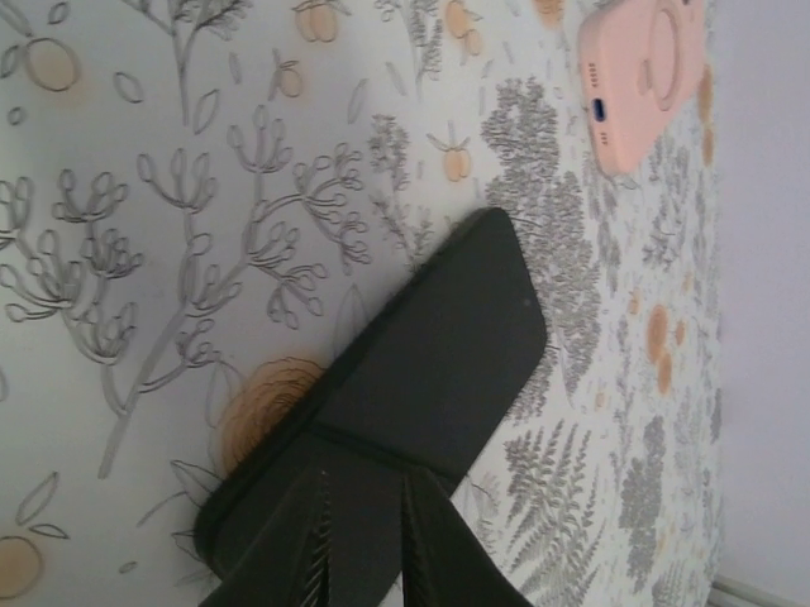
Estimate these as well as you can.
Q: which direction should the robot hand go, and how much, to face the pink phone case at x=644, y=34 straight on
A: Shift 13.2 centimetres right and 8.0 centimetres up.
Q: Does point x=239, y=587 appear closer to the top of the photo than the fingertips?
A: No.
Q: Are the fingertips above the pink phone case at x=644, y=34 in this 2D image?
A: No.
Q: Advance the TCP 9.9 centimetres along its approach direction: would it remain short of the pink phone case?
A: yes
